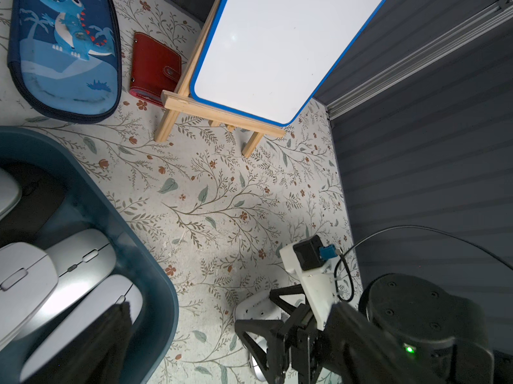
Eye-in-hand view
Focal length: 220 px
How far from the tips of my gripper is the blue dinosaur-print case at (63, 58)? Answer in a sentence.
The blue dinosaur-print case at (63, 58) is located 31.4 cm from the end effector's fingertips.
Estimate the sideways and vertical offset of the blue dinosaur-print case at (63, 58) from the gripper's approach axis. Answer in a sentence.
To center the blue dinosaur-print case at (63, 58) on the tool axis, the gripper moves 18.9 cm to the left and 10.5 cm up.
